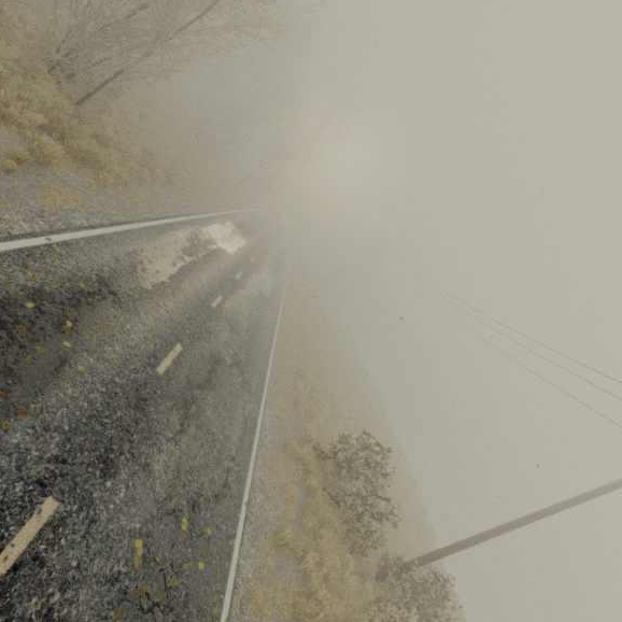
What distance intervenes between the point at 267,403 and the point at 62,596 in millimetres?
8805

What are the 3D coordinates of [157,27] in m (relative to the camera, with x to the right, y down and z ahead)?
(-4.93, -9.13, 10.84)

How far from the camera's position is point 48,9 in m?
15.6

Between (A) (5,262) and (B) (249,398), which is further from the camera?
(B) (249,398)

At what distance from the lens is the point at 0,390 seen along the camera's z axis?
488 centimetres

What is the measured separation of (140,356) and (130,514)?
324cm

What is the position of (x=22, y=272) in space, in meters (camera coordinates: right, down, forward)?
(-5.22, -0.70, 6.33)

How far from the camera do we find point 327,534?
10911mm

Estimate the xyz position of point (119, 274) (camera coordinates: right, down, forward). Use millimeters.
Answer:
(-4871, -939, 8875)

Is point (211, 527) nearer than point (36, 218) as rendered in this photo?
Yes

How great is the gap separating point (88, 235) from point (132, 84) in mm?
8356

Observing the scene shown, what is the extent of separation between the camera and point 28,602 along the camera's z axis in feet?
13.0

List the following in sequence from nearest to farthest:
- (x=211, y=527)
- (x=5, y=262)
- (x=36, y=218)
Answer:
(x=5, y=262) → (x=211, y=527) → (x=36, y=218)

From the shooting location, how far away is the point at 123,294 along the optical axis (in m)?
8.51

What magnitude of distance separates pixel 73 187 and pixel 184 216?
260 inches

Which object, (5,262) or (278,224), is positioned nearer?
(5,262)

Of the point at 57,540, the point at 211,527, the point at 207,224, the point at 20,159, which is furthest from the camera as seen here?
the point at 207,224

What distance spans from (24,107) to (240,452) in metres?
11.4

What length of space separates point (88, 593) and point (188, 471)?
107 inches

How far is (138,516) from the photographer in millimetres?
5651

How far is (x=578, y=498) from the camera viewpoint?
11569 millimetres

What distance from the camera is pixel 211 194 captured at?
24.6 metres
